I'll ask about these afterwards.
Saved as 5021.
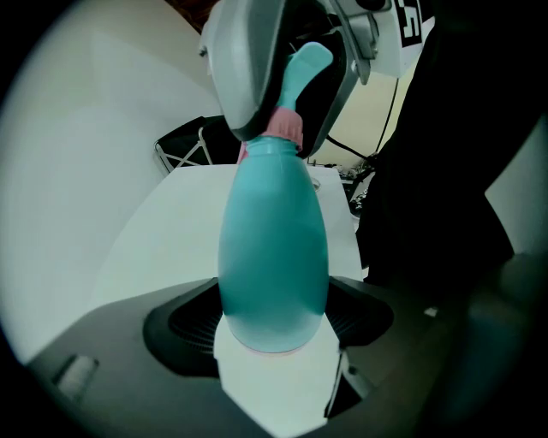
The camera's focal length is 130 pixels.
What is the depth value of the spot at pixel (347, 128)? 52.2 in
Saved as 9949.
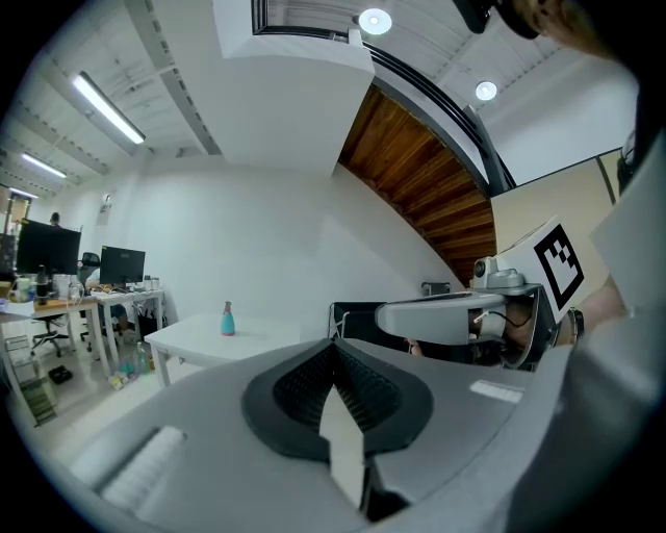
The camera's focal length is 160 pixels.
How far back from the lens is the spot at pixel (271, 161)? 68.1 in
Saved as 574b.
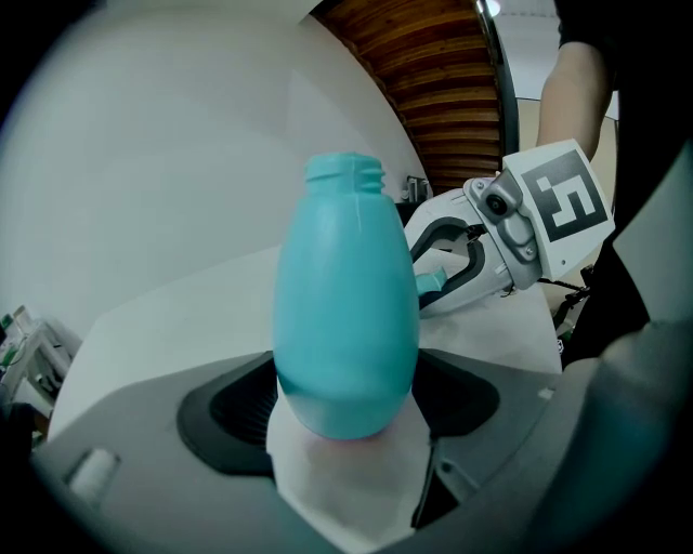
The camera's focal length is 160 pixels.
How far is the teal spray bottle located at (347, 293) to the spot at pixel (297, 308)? 0.8 in
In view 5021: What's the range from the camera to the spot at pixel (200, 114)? 47.5 in
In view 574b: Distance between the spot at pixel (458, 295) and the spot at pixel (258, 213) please 45.4 in
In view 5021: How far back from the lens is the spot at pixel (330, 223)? 9.5 in
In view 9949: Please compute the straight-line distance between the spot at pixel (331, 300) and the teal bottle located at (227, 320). 52.1 in
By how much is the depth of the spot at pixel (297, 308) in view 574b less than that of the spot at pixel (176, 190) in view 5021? 11.2 in
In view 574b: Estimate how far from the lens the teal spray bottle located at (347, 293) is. 2.1 in
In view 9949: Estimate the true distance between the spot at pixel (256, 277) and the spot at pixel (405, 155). 86.3 in
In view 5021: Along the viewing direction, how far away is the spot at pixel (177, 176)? 15.5 in
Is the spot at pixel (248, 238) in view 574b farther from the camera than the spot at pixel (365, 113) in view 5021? No
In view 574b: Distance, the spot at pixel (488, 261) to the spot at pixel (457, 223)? 1.7 in
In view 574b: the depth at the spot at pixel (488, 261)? 4.3 in
